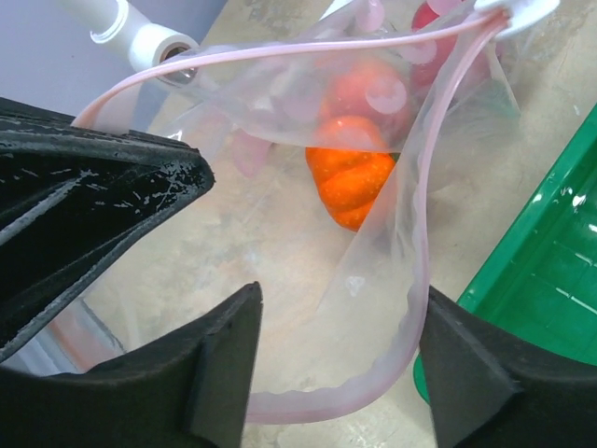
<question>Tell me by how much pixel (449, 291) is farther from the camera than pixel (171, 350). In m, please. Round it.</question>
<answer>The difference in camera distance, pixel (449, 291) minus pixel (171, 350), is 0.20 meters.</answer>
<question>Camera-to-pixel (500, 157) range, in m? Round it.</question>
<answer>Pixel (500, 157) sits 0.30 meters from the camera.</answer>
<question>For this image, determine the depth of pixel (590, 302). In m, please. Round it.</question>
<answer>Pixel (590, 302) appears at a camera distance of 0.24 meters.</answer>
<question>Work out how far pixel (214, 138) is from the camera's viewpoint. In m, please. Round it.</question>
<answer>Pixel (214, 138) lies at roughly 0.45 meters from the camera.</answer>
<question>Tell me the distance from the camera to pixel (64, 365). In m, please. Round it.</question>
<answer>The distance between the camera and pixel (64, 365) comes out to 0.44 meters.</answer>
